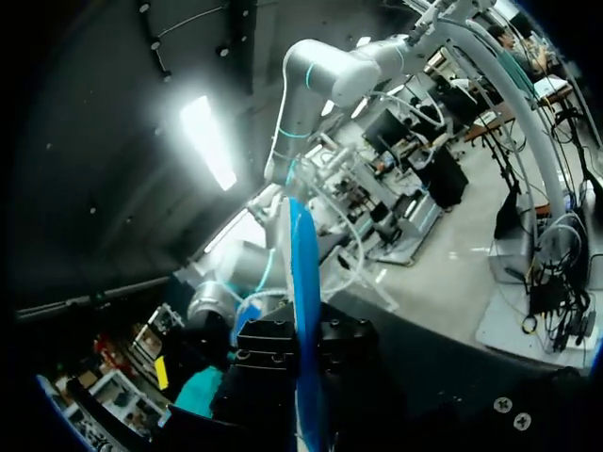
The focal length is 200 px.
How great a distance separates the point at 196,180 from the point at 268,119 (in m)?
1.909

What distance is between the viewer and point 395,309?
1347mm

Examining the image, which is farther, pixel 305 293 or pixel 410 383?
pixel 410 383

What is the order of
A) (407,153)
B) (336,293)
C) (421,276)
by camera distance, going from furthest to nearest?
(407,153) > (421,276) > (336,293)

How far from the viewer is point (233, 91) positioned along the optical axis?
2.292 metres

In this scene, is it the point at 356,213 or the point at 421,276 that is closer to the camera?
the point at 421,276

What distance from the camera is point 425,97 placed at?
297.2 centimetres

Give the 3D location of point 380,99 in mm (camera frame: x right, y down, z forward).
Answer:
(2193, -3964, 4731)

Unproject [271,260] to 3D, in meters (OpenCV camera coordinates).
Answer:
(-0.070, 0.058, 0.391)

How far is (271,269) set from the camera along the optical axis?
1.264 feet

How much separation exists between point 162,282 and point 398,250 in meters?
5.829

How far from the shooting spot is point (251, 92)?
2.556 meters

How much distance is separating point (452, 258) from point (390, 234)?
1.000 metres

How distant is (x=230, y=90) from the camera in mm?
2236

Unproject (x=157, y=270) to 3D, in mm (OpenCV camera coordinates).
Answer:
(-4400, 1161, 4591)

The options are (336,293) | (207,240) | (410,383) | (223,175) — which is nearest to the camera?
(410,383)

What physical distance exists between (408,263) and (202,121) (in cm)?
254.0

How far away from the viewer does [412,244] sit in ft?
5.728

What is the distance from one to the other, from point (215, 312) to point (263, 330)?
292mm

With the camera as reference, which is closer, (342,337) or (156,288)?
(342,337)

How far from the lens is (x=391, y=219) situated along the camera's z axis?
2195mm

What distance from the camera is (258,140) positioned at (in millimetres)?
3930

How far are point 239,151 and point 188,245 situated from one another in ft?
10.432
